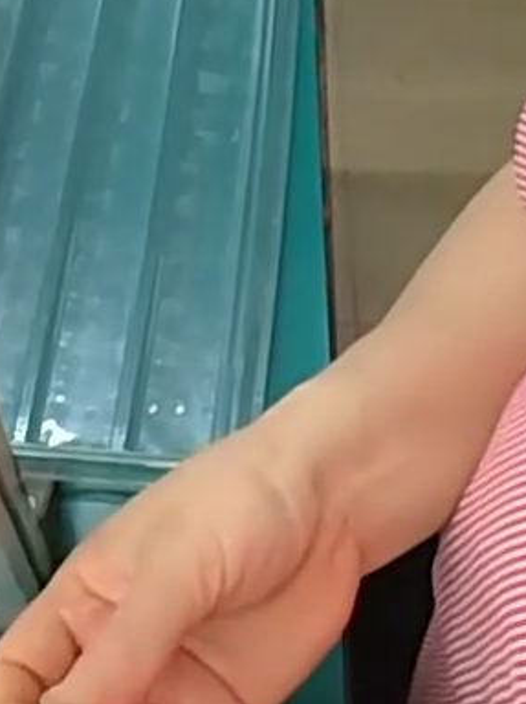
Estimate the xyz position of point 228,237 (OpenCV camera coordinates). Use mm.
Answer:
(-15, -48, 460)

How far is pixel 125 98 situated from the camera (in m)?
0.49

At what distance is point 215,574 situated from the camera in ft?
0.92

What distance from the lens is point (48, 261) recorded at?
0.45 m

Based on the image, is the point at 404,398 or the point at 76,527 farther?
the point at 76,527

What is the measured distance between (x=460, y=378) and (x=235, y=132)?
0.19 m

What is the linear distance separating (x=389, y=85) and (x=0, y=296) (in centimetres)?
114.9

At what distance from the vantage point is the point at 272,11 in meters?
0.52

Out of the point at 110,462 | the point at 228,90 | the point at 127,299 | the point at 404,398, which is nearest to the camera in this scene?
the point at 404,398

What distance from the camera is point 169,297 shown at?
0.45 m

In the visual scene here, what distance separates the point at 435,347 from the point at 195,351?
0.385 feet

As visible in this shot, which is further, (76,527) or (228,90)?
(228,90)

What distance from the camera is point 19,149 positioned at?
478mm

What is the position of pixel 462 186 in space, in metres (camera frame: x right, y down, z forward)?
(0.245, -0.207, 1.398)

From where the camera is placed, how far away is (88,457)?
0.41 metres

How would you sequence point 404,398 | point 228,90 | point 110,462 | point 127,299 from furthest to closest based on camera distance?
point 228,90 → point 127,299 → point 110,462 → point 404,398

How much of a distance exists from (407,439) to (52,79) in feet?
0.86

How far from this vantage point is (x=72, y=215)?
0.46m

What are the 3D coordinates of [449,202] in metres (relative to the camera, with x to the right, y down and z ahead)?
(0.227, -0.185, 1.385)

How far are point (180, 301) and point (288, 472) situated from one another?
15.4 centimetres

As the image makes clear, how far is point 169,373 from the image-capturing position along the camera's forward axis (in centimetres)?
43.5

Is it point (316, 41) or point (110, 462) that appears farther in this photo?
point (316, 41)

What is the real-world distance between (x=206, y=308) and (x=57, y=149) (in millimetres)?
102
